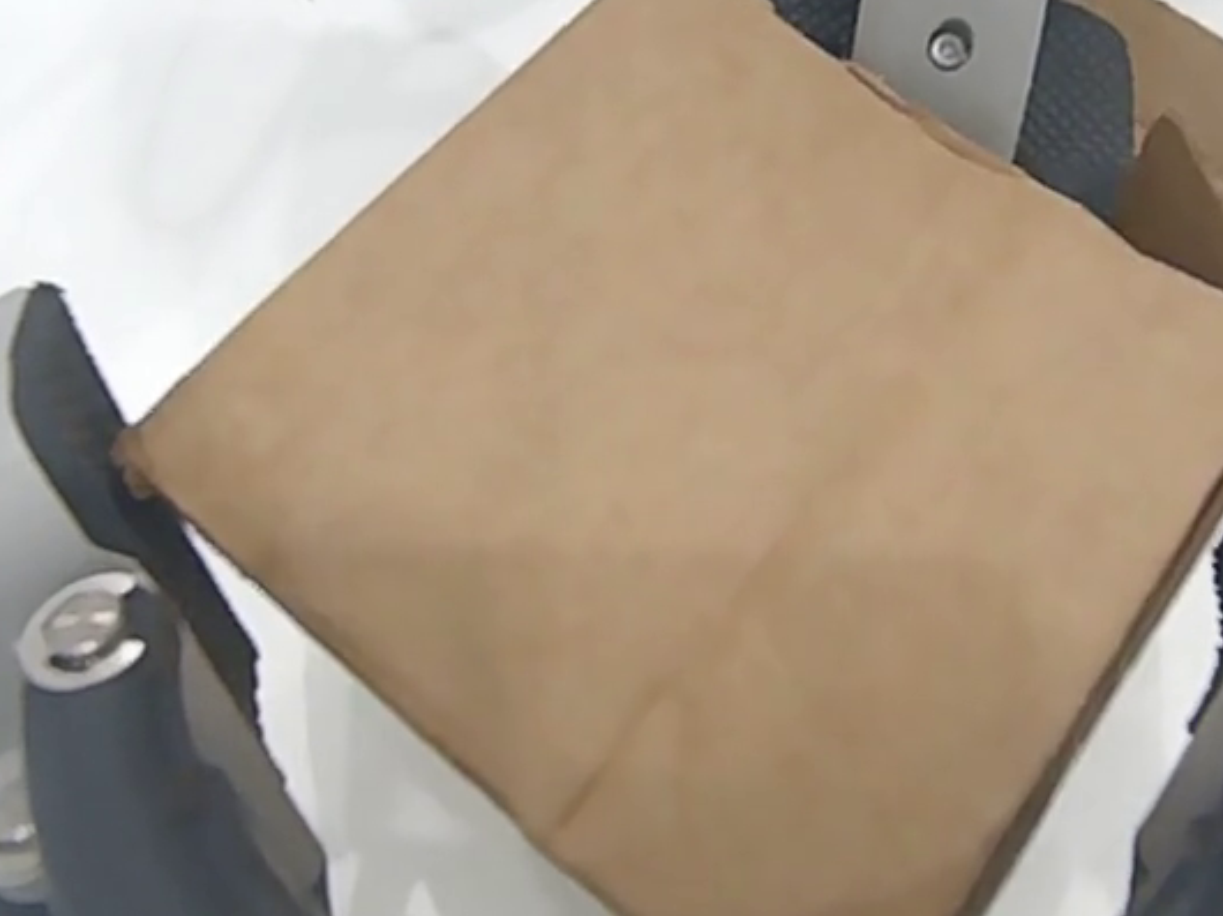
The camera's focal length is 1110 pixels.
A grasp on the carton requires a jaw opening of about 3 inches.
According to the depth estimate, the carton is 4 inches from the camera.
